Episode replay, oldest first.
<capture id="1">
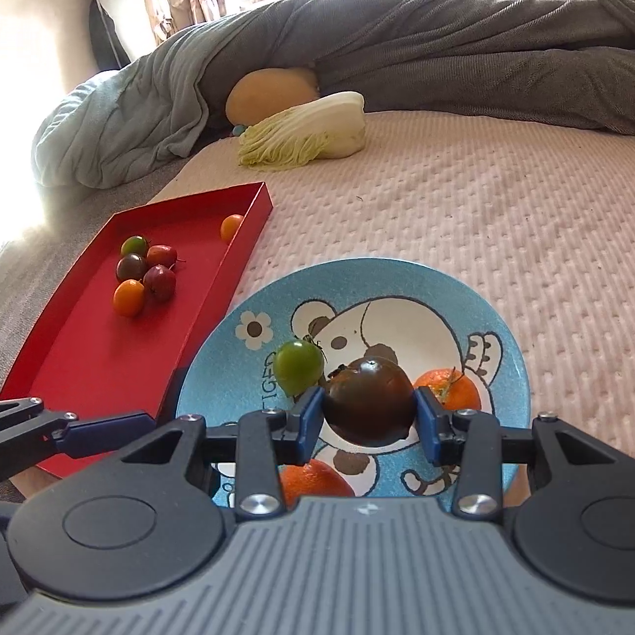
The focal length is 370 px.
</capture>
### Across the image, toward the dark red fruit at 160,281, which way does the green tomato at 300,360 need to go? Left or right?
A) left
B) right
A

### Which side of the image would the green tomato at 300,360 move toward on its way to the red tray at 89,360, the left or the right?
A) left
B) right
A

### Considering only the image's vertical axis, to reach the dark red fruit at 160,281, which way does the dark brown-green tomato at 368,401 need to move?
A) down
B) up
B

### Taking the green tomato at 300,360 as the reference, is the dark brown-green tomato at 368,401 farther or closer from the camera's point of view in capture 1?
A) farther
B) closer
B

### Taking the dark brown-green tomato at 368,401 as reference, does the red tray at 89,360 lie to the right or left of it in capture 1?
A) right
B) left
B

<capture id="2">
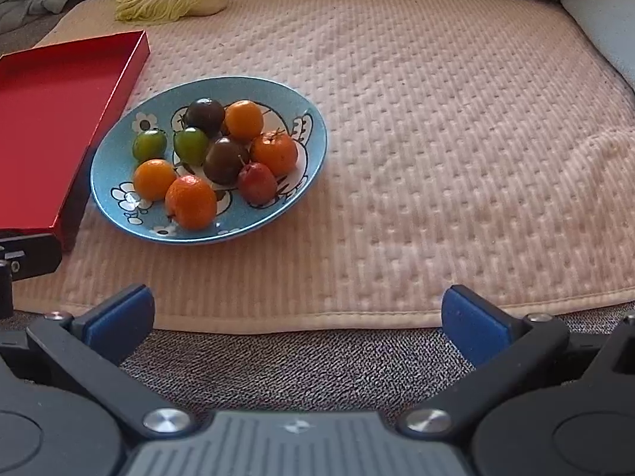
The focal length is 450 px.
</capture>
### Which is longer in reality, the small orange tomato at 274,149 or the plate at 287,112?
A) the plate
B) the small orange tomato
A

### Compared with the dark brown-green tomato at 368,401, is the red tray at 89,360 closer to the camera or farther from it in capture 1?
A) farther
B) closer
A

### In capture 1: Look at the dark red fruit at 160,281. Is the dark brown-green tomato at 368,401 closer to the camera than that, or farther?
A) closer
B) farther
A

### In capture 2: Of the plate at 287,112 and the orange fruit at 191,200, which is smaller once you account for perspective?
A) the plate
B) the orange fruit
B

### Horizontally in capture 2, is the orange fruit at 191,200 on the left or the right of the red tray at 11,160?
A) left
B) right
B

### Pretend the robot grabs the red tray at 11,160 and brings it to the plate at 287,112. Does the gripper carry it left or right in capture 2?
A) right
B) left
A

